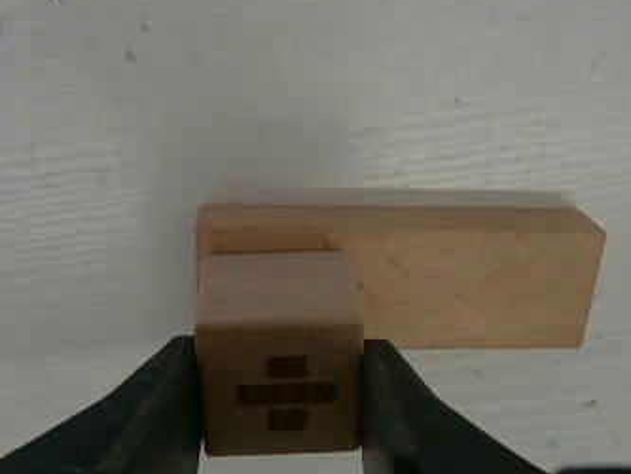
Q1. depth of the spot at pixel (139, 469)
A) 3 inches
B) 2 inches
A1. A

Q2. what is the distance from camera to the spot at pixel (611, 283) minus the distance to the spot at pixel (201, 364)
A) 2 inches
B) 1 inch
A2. A

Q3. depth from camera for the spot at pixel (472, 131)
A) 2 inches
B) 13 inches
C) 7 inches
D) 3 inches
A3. C

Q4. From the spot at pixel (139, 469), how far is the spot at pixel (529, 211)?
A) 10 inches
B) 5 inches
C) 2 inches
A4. B

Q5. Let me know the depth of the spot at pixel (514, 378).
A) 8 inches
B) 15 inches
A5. A

